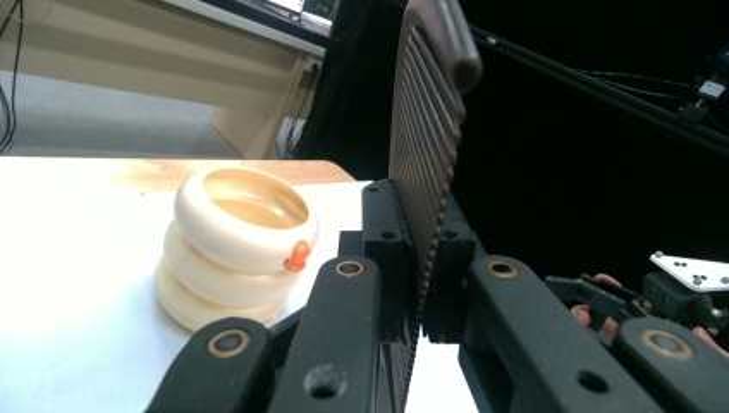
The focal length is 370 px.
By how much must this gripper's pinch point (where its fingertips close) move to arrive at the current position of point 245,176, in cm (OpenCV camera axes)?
(-10.3, -3.1, 18.0)

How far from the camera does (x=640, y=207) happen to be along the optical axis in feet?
3.27

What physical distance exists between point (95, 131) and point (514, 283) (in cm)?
201.6

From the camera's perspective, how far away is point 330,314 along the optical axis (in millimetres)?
64

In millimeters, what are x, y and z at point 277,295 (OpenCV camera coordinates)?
(-63, 64, 271)

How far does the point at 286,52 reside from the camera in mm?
1689

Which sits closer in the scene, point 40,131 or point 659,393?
point 659,393

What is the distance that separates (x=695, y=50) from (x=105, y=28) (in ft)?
5.59

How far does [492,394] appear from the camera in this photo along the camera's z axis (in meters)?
0.07

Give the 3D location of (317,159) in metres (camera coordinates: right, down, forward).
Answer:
(-0.199, -0.201, 1.581)

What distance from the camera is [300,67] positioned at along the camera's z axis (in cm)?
175.0

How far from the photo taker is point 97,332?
24.0 centimetres

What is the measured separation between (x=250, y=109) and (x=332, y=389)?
1.84m

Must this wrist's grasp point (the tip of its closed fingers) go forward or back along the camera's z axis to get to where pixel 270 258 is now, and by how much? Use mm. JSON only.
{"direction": "forward", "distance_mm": 127}

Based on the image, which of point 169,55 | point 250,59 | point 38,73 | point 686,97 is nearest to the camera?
point 686,97

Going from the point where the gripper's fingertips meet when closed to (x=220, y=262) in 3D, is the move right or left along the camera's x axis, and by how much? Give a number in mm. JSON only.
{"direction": "left", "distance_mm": 101}

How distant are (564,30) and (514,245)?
0.66 metres

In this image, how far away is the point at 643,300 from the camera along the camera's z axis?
0.37m

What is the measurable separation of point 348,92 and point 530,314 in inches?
57.77

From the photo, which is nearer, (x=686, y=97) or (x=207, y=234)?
(x=207, y=234)

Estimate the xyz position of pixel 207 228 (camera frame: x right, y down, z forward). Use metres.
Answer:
(-0.097, 0.013, 0.230)

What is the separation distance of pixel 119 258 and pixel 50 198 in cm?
9.0

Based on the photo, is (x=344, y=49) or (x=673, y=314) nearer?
(x=673, y=314)

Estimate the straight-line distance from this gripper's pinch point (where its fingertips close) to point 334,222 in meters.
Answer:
0.39

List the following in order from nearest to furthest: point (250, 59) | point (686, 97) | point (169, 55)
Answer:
point (686, 97) → point (169, 55) → point (250, 59)

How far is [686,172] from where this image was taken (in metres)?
0.93

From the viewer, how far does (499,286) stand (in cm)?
7.1
